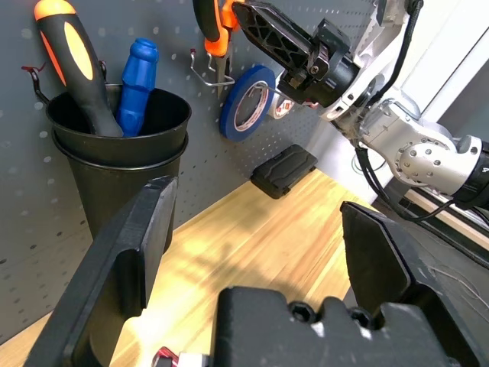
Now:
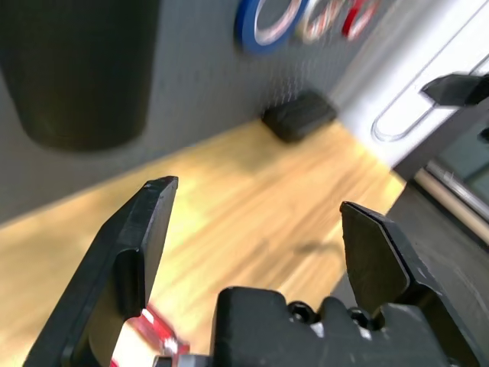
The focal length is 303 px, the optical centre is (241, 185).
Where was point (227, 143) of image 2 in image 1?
[224, 206]
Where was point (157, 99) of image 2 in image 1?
hidden
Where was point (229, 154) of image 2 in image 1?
[228, 215]
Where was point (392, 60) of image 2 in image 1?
hidden
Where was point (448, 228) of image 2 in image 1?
[447, 240]
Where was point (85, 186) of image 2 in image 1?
hidden
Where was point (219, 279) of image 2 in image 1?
hidden
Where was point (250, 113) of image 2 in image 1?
[241, 179]
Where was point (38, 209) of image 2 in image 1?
hidden
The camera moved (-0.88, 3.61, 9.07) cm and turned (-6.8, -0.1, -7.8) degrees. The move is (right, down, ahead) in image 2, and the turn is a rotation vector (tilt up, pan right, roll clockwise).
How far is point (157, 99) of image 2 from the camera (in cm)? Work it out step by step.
In image 1: hidden, so can't triangulate
Estimated depth ≈ 32.8 cm
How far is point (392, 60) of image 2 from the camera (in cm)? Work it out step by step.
In image 1: hidden, so can't triangulate
Estimated depth ≈ 80.9 cm
